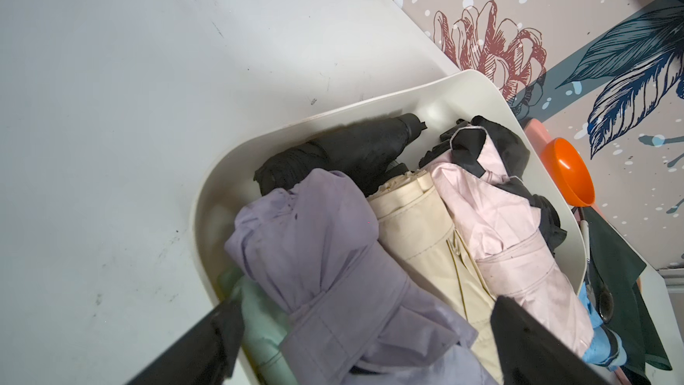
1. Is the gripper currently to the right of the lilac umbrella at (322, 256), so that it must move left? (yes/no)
Yes
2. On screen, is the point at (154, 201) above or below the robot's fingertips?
Above
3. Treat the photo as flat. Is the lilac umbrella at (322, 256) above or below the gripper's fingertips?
Above
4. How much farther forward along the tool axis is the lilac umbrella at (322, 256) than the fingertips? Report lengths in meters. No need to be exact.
0.03
